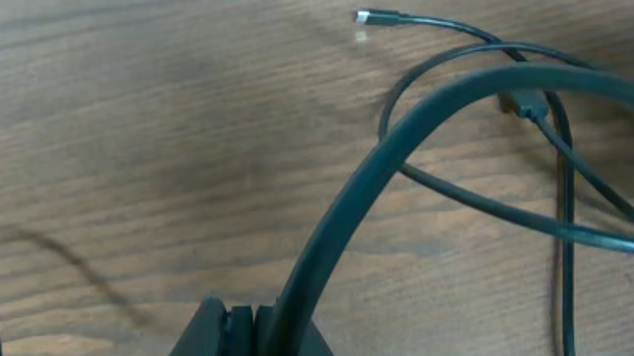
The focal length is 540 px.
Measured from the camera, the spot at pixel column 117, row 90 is 31.6cm away.
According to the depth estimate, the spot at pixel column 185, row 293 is 27.7cm from the camera.
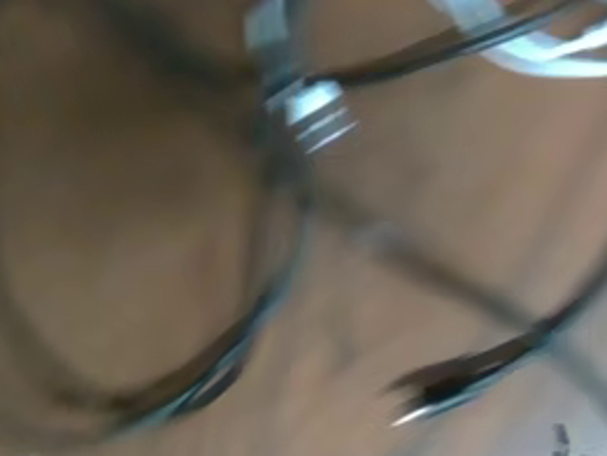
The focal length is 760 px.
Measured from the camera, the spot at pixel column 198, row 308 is 29.1cm away.
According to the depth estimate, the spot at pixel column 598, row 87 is 27.6cm from the camera.
